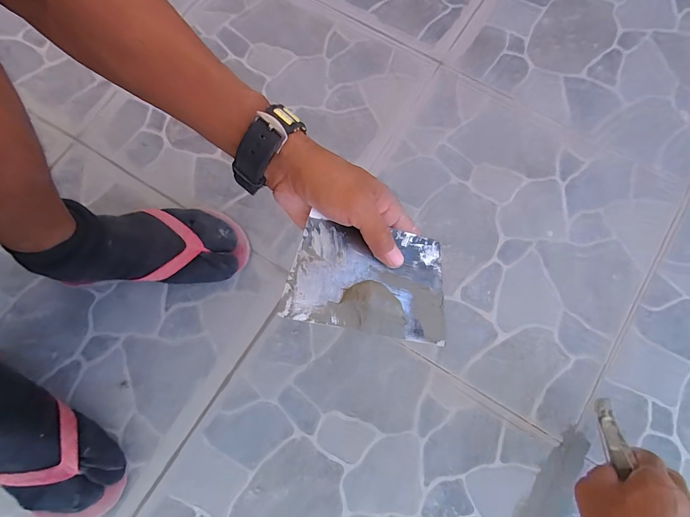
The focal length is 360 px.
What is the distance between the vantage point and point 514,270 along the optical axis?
47.4 centimetres

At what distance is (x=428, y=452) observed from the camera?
0.42 m

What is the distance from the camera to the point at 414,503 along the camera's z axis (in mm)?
408

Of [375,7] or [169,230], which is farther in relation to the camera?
[375,7]

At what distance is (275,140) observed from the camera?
0.28 meters

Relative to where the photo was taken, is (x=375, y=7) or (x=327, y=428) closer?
(x=327, y=428)

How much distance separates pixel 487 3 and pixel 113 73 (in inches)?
22.38

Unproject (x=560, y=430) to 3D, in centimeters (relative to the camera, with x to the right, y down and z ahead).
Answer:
(26.7, 21.3, 41.4)

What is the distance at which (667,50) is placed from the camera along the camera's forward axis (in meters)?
0.55

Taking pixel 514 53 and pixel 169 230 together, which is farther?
pixel 514 53

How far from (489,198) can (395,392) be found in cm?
29.9

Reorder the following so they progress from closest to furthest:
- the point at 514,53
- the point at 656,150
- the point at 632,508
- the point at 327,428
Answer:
the point at 632,508 → the point at 327,428 → the point at 656,150 → the point at 514,53

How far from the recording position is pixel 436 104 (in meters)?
0.55

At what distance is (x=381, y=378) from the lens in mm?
453

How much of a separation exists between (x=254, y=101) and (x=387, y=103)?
0.32 m

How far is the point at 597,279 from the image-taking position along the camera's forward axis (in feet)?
1.50

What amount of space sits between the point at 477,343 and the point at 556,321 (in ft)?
0.35

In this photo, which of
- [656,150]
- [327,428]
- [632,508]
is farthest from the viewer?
[656,150]

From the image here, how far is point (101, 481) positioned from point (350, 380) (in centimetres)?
31.0

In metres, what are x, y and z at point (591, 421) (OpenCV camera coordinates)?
(0.307, 0.203, 0.414)

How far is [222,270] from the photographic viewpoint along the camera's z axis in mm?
477

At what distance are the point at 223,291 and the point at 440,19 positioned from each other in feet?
1.76

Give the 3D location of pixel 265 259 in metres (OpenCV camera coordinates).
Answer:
(-0.108, 0.003, 0.507)
